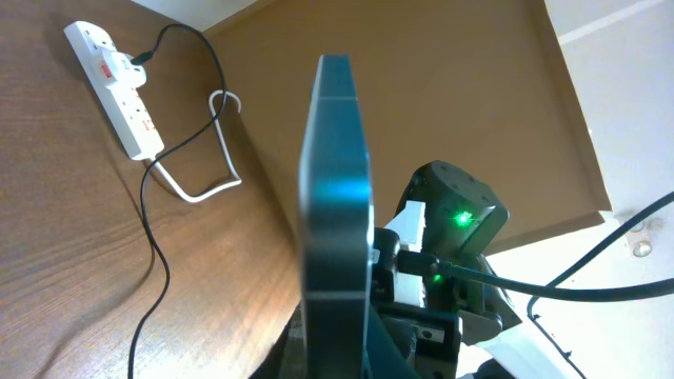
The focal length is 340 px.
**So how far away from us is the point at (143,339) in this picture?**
About 41.7 cm

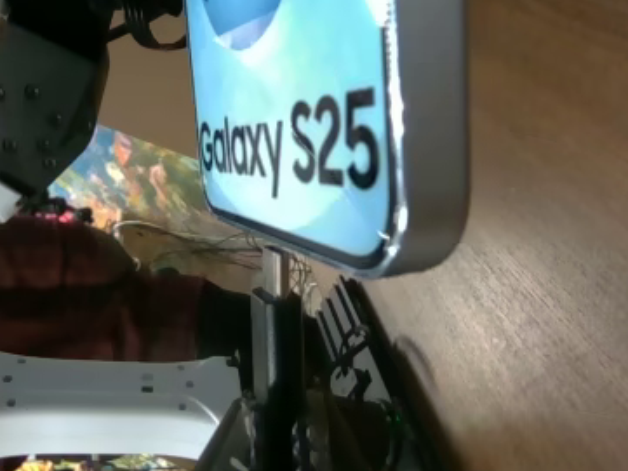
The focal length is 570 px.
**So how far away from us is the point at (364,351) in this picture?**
About 55.0 cm

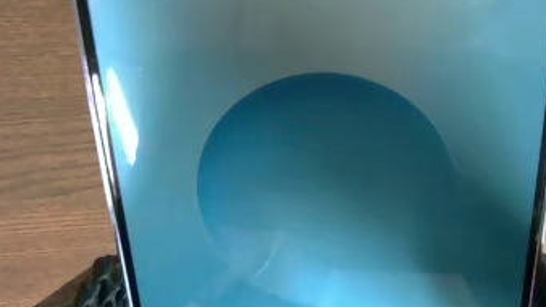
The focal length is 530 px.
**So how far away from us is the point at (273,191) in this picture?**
About 8.6 cm

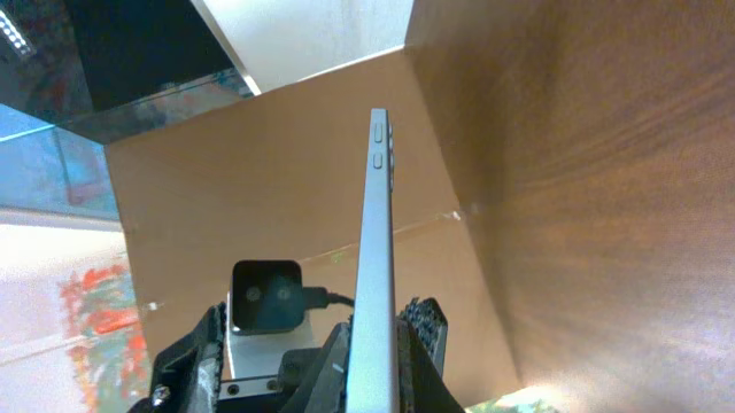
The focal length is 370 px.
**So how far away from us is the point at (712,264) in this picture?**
About 27.4 cm

